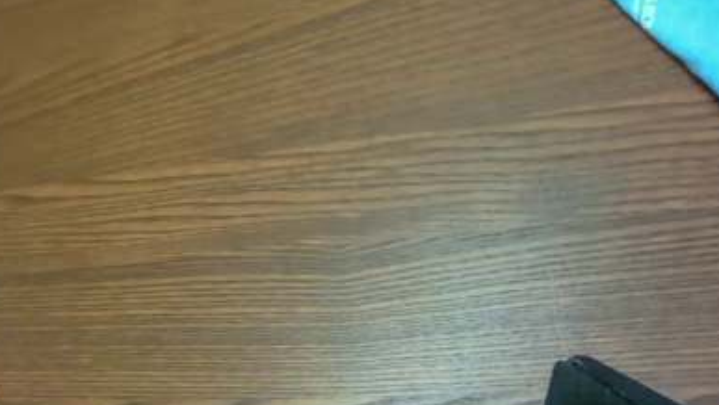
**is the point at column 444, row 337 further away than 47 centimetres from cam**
No

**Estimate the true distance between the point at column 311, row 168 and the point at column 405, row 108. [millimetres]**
About 75 millimetres

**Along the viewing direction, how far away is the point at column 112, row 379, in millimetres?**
About 374 millimetres

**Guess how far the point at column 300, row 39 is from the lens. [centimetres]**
About 45.2 centimetres

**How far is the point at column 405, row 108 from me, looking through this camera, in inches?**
About 16.2 inches

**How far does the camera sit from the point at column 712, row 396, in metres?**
About 0.318 metres

